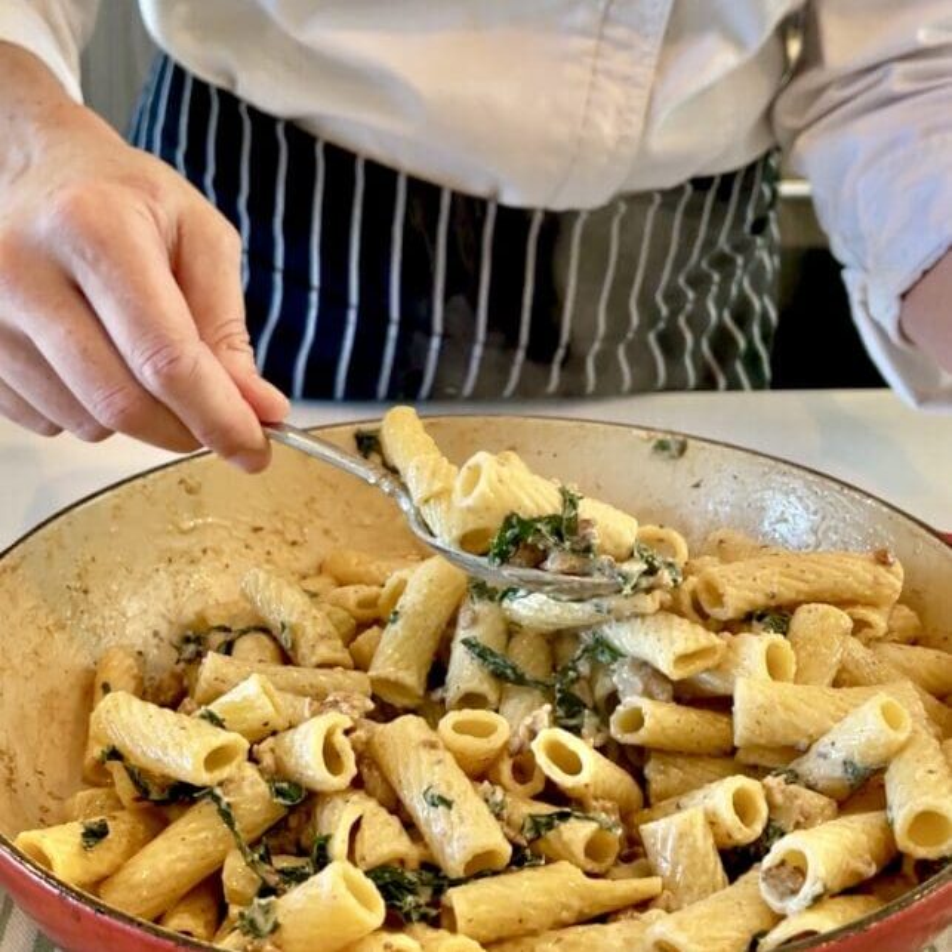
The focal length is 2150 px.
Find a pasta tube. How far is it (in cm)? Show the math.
Position in the image: (798, 582)
Opposite edges: (698, 590), (902, 575)
Span in pixels = sqrt((902 - 698)^2 + (590 - 575)^2) = 205 px
Actual span: about 5.2 cm
Depth = focal length * actual span / span in pixels = 2150 * 5.2 / 205 = 54.5 cm
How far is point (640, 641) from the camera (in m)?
0.518
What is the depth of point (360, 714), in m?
0.518
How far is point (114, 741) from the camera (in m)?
0.498
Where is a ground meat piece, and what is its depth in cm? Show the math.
Position in the image: (797, 804)
Opposite edges: (764, 792), (835, 818)
Span in pixels = sqrt((835 - 764)^2 + (818 - 792)^2) = 76 px
Actual span: about 1.7 cm
Depth = focal length * actual span / span in pixels = 2150 * 1.7 / 76 = 48.1 cm
